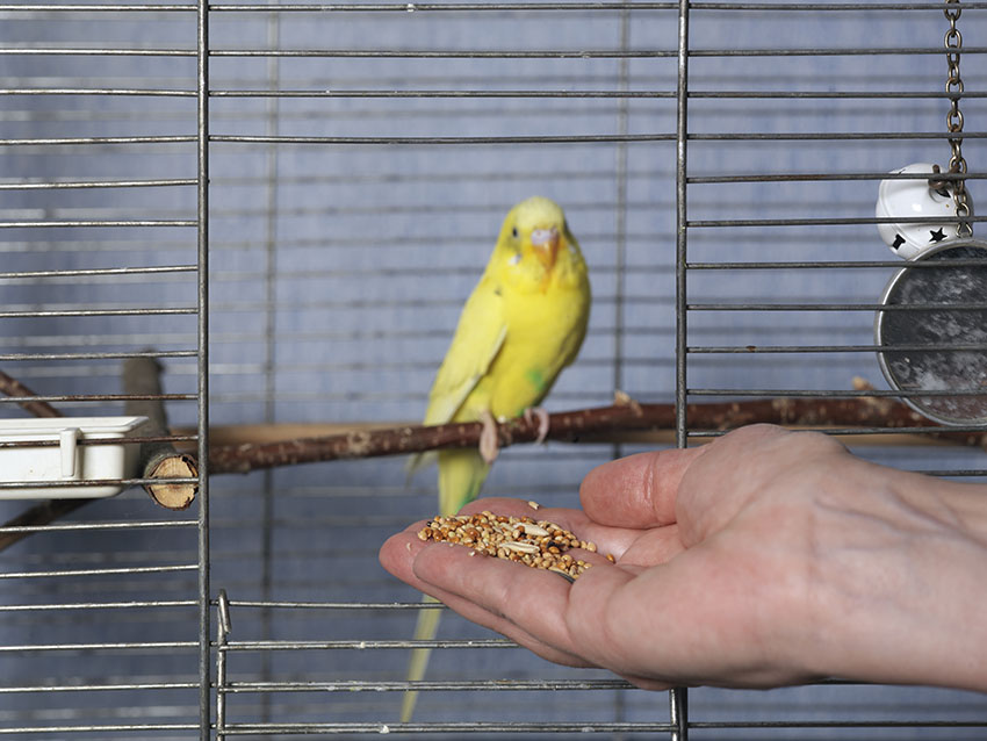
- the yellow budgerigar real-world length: 202 millimeters
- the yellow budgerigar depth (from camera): 567 millimeters
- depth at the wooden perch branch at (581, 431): 514 millimeters
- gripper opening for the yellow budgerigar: 41 millimeters
